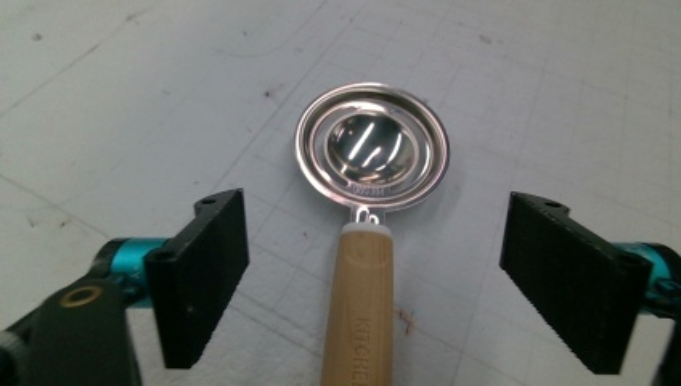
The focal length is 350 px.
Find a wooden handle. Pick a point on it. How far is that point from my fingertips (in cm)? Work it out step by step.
Where the fingertips would meet: at (370, 216), depth ≈ 11.4 cm
Wooden handle: at (358, 348), depth ≈ 11.0 cm
Ahead = object depth − fingertip depth = 11.0 − 11.4 = -0.4 cm
Right of the fingertips ≈ -0.4 cm
Down from the fingertips ≈ 4.2 cm
Total distance = √(ahead² + right² + down²) = √((-0.4)² + (-0.4)² + 4.2²) = 4.2 cm
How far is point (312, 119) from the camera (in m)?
0.170
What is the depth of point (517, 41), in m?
0.232
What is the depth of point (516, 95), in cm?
20.4
